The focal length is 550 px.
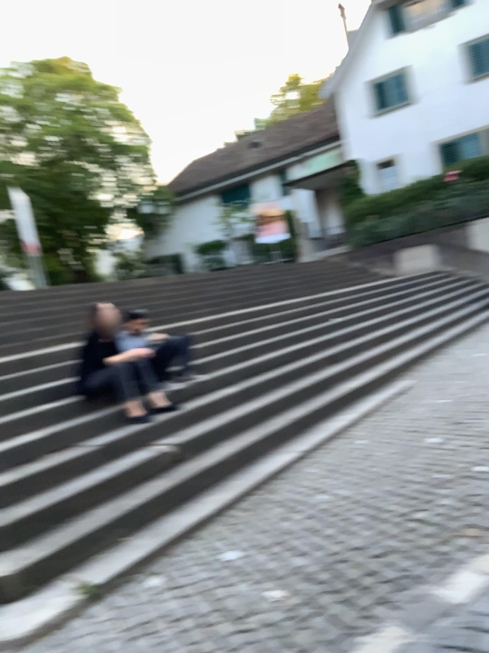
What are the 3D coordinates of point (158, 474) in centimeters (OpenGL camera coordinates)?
(-62, -113, -401)

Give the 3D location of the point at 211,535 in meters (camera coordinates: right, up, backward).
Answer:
(-0.19, -1.29, -3.29)

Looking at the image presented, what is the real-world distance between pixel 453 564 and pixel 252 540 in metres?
1.10

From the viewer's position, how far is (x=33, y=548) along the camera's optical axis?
9.85 ft

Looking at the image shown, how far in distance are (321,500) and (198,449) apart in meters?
1.30

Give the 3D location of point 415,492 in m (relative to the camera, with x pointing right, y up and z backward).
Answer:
(1.07, -1.07, -3.40)

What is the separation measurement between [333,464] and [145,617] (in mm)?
1999

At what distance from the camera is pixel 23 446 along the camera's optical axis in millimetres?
4055

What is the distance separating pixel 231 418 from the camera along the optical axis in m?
4.98

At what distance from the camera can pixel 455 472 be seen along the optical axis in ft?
11.8

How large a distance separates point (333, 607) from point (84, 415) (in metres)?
2.89

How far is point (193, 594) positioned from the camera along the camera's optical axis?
269cm

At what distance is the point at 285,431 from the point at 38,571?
8.21 ft

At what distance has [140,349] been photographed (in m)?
4.89

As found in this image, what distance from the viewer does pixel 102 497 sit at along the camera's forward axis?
3613 millimetres

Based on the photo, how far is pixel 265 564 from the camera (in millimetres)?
2855

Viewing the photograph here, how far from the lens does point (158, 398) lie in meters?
5.00
